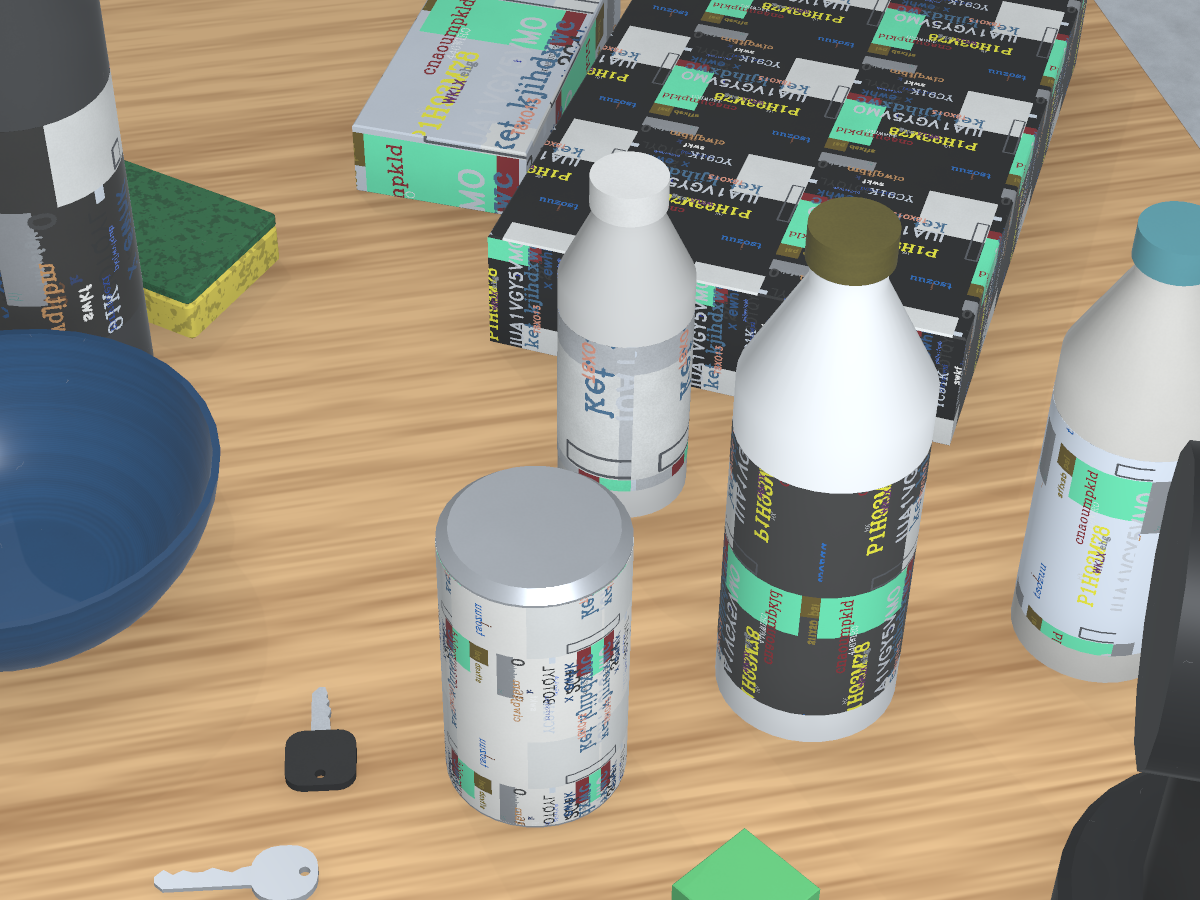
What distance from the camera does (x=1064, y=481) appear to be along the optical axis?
83.5cm

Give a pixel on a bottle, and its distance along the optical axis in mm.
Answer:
(626, 338), 884 mm

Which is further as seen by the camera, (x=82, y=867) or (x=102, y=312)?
(x=102, y=312)

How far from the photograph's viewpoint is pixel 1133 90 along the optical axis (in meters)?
1.182

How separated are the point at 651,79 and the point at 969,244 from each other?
0.593 feet

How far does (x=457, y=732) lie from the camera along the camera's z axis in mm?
812

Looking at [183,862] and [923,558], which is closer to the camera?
[183,862]

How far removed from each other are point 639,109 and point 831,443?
340 millimetres

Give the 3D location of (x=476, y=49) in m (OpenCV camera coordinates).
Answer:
(-0.060, -0.195, 1.132)

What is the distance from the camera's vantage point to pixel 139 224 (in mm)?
1045

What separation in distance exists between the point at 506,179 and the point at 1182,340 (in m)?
0.391

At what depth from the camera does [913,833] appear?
831 millimetres

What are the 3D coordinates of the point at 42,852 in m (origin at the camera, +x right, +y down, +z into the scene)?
(-0.197, 0.142, 0.820)

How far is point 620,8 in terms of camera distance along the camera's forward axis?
4.041 ft

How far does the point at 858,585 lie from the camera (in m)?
0.808

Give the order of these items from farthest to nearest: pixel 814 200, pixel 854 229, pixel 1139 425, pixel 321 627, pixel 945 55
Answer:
1. pixel 945 55
2. pixel 814 200
3. pixel 321 627
4. pixel 1139 425
5. pixel 854 229

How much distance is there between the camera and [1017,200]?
3.389 feet

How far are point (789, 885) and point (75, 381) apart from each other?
36.5 centimetres
